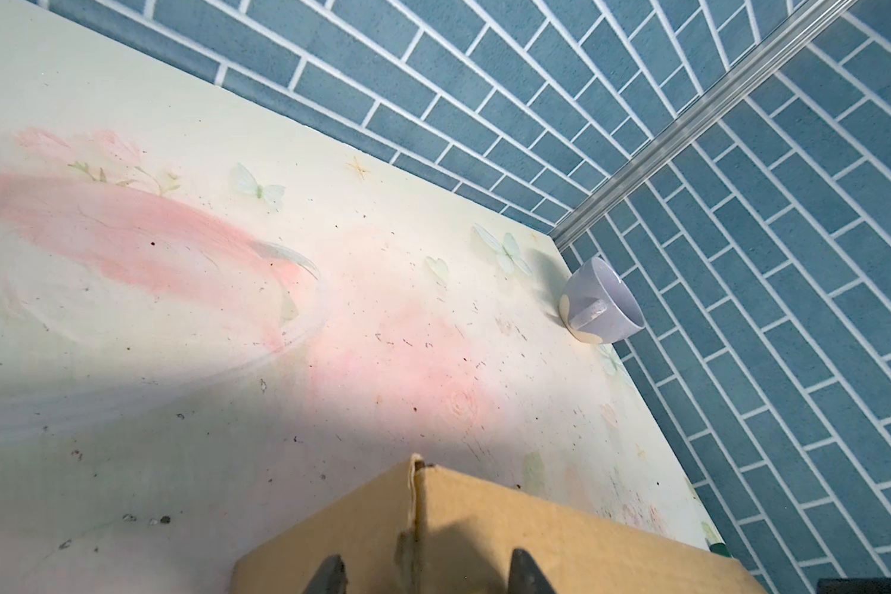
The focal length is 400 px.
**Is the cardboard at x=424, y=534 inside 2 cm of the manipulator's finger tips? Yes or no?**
yes

